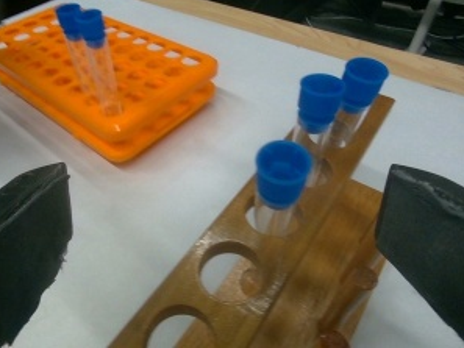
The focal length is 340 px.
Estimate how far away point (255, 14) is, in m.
0.51
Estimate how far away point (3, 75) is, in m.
0.35
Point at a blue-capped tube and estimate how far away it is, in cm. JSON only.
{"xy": [91, 19], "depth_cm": 19.7}
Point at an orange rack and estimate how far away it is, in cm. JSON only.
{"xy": [164, 71], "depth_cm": 28.6}
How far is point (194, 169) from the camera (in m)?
0.27
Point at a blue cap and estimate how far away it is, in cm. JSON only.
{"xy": [285, 156], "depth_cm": 10.2}
